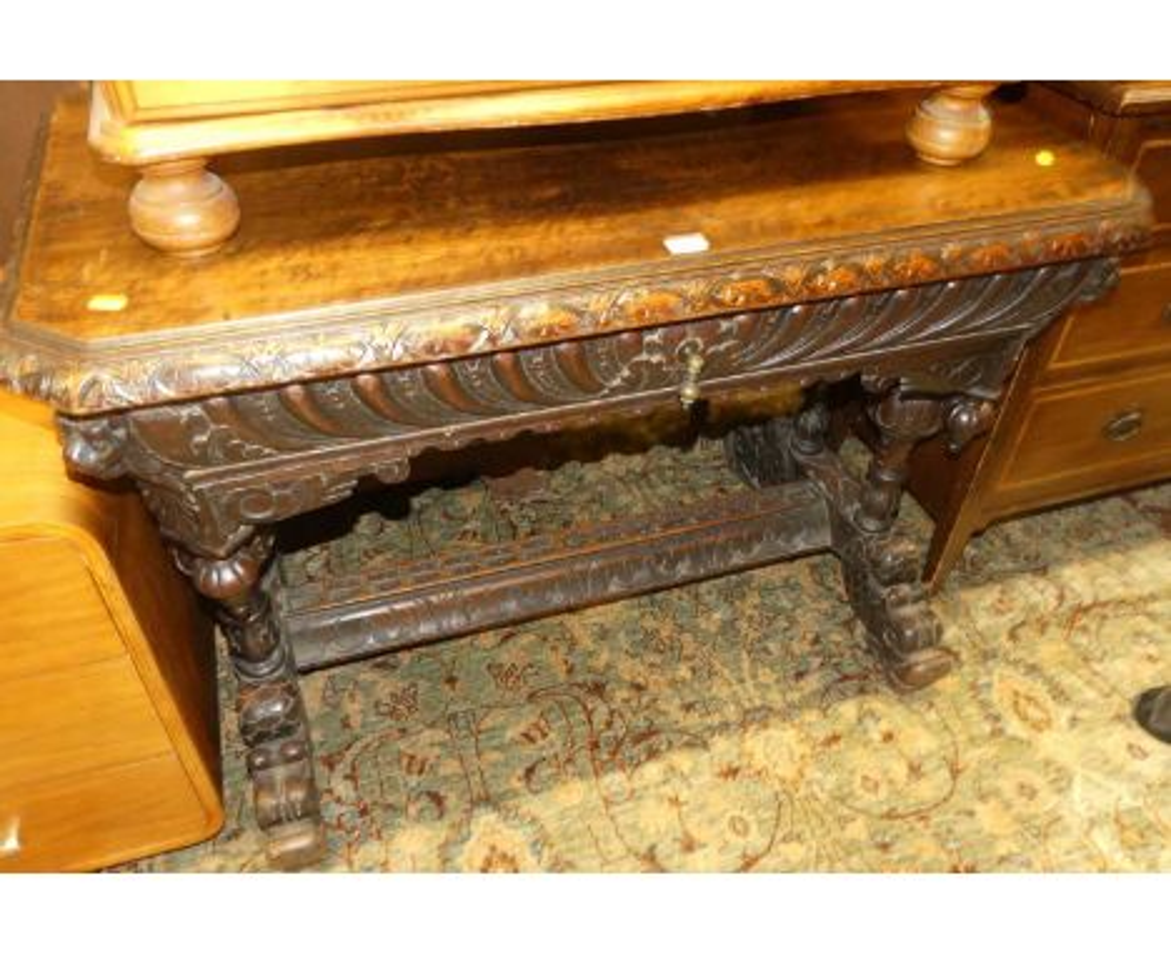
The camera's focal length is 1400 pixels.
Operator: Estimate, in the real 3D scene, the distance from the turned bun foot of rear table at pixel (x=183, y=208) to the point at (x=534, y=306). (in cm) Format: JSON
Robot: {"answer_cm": 35.6}
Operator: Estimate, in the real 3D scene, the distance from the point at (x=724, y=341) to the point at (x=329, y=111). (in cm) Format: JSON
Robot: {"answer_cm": 50.1}
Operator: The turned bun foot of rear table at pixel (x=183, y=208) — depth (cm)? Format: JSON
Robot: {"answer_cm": 137.8}
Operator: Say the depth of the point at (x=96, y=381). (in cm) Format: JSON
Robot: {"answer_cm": 131.5}
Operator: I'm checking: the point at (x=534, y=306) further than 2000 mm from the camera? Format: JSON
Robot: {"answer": false}
